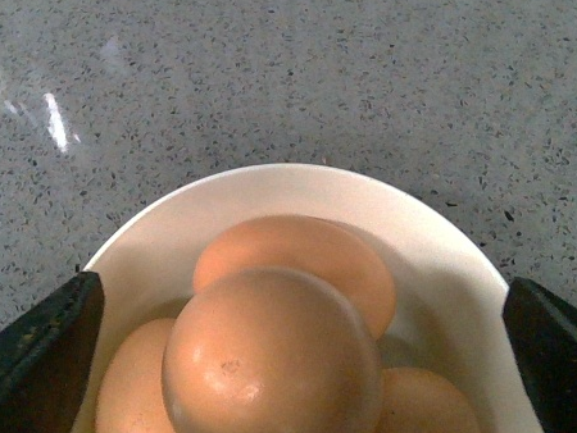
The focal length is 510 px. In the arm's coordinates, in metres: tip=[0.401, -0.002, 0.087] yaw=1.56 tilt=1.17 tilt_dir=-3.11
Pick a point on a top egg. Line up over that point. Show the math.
Top egg: at (269, 377)
Going straight down, the gripper lands at: (294, 291)
Offset right in the picture ≈ -0.004 m
Offset up in the picture ≈ -0.018 m
Picture right, in the arm's axes = (cos(yaw), sin(yaw)) = (cos(1.56), sin(1.56)) = (0.011, 1.000)
Picture up, in the arm's axes = (-sin(yaw), cos(yaw)) = (-1.000, 0.011)
Move = offset right × picture right + offset up × picture up = -0.004 × (0.011, 1.000) + (-0.018) × (-1.000, 0.011) = (0.018, -0.004) m
New position = tip + move = (0.401, -0.002) + (0.018, -0.004) = (0.419, -0.006) m
Length of the move = √(0.018² + (-0.004)²) = 0.018 m
Already lined up (within 0.02 m)? 0.018 < 0.02, so yes
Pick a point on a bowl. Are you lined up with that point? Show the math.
Bowl: at (436, 270)
Going straight down, the gripper lands at: (294, 291)
Offset right in the picture ≈ 0.038 m
Offset up in the picture ≈ 0.019 m
Picture right, in the arm's axes = (cos(yaw), sin(yaw)) = (cos(1.56), sin(1.56)) = (0.011, 1.000)
Picture up, in the arm's axes = (-sin(yaw), cos(yaw)) = (-1.000, 0.011)
Move = offset right × picture right + offset up × picture up = 0.038 × (0.011, 1.000) + 0.019 × (-1.000, 0.011) = (-0.019, 0.038) m
New position = tip + move = (0.401, -0.002) + (-0.019, 0.038) = (0.382, 0.036) m
Length of the move = √((-0.019)² + 0.038²) = 0.042 m
Lined up (within 0.02 m)? 0.042 ≥ 0.02, so no
